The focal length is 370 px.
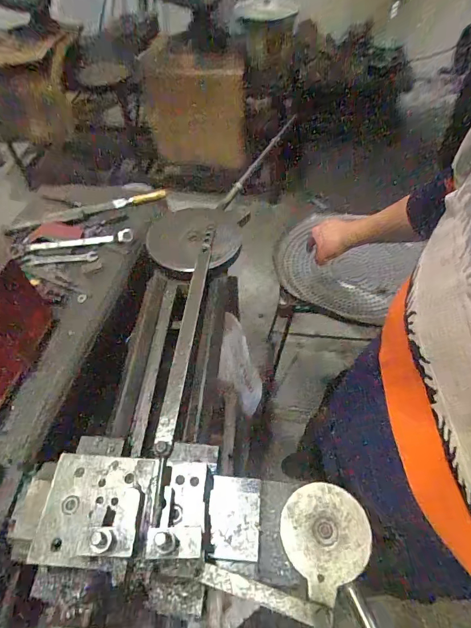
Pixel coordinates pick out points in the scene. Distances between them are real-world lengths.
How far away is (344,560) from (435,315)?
299 millimetres

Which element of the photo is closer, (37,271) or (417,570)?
(417,570)

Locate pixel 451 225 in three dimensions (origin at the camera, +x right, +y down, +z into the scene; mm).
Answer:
(158, -65, 276)

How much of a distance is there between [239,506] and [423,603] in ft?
0.683

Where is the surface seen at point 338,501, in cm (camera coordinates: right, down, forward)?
(11.9, 21.7, 43.2)

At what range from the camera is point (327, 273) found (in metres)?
0.903

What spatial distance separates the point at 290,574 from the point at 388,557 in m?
0.111

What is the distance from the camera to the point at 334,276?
900mm

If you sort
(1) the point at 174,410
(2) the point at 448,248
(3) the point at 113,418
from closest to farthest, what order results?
(2) the point at 448,248 → (1) the point at 174,410 → (3) the point at 113,418

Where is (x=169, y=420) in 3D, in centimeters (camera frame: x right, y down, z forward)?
(-9.1, 14.6, 51.6)

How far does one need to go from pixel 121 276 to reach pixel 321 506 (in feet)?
1.754

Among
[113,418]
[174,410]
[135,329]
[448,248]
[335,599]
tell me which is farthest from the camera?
[135,329]

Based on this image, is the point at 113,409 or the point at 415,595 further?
the point at 113,409

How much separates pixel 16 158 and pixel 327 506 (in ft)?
3.063

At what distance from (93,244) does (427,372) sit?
2.310 ft

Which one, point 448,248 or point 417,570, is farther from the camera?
point 417,570

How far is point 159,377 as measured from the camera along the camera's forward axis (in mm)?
639

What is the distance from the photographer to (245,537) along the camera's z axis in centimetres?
42.4

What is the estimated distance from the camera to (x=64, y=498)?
423mm

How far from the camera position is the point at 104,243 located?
79.9 centimetres

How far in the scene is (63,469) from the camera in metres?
0.441

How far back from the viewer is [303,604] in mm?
378

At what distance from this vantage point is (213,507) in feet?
1.463
